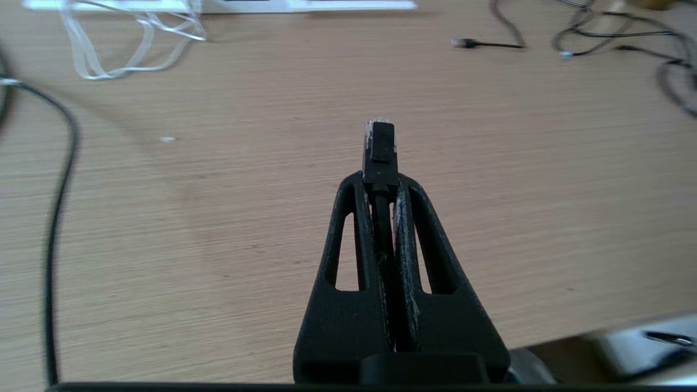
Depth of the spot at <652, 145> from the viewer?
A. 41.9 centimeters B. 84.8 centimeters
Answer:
A
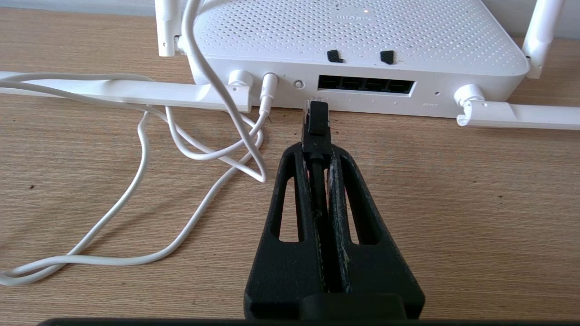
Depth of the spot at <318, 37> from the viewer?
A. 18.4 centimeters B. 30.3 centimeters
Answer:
A
